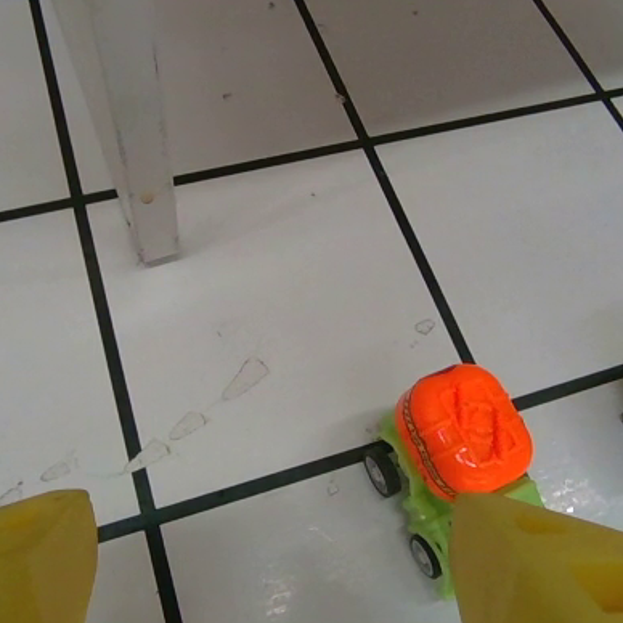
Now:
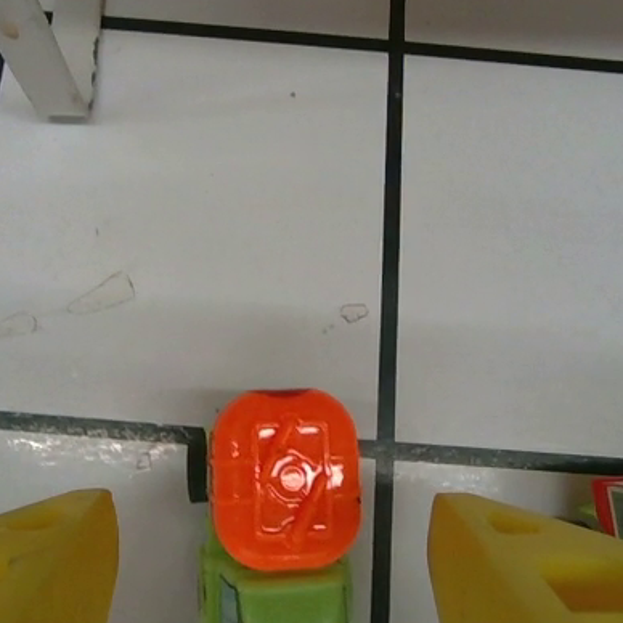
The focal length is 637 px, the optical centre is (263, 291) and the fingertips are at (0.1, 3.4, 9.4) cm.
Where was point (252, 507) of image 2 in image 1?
[465, 448]
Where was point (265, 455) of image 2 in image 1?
[457, 410]
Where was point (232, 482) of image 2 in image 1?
[440, 440]
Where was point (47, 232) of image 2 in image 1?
[181, 347]
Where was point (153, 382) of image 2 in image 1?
[311, 427]
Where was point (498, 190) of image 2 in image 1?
[477, 213]
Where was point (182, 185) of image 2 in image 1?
[266, 280]
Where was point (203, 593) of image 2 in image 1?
[435, 551]
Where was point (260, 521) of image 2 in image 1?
[475, 455]
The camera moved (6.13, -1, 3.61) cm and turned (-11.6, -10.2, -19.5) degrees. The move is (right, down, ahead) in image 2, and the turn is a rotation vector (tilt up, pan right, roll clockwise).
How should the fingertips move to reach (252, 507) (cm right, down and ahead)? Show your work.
In image 1: (465, 448)
Lens distortion: small
Without the rotation = (465, 448) rotated by (11.6, 10.2, 19.5) degrees = (539, 403)
Disparity in x = 539 - 252 = 287 px
Pixels from centre = 539 - 263 = 276 px
Depth = (focal length × move right - pixels from centre × move ahead) / disparity = (637 × 6.13 - 276 × 3.61) / 287 = (3904.81 - 996.36) / 287 = 2908.45 / 287 = 10.1 cm
Right of the camera = (x - centre x) × depth / focal length = (252 - 263) × 10.1 / 637 = -0.2 cm
Down from the camera = (y - centre y) × depth / focal length = (507 - 291) × 10.1 / 637 = 3.4 cm
Offset = (right, down, depth) - fingertips = (-0.2, 3.4, 10.1) - (0.1, 3.4, 9.4) = (-0.3, 0.0, 0.7) cm
Between the fingers? maybe
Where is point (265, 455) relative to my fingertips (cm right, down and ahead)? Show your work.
In image 1: (457, 410)
Lens distortion: small
Without the rotation = (457, 410) rotated by (11.6, 10.2, 19.5) degrees = (547, 365)
Disparity in x = 547 - 265 = 282 px
Pixels from centre = 547 - 263 = 284 px
Depth = (focal length × move right - pixels from centre × move ahead) / disparity = (637 × 6.13 - 284 × 3.61) / 282 = (3904.81 - 1025.24) / 282 = 2879.57 / 282 = 10.2 cm
Right of the camera = (x - centre x) × depth / focal length = (265 - 263) × 10.2 / 637 = 0.0 cm
Down from the camera = (y - centre y) × depth / focal length = (455 - 291) × 10.2 / 637 = 2.6 cm
Offset = (right, down, depth) - fingertips = (0.0, 2.6, 10.2) - (0.1, 3.4, 9.4) = (-0.1, -0.8, 0.8) cm
Between the fingers? maybe
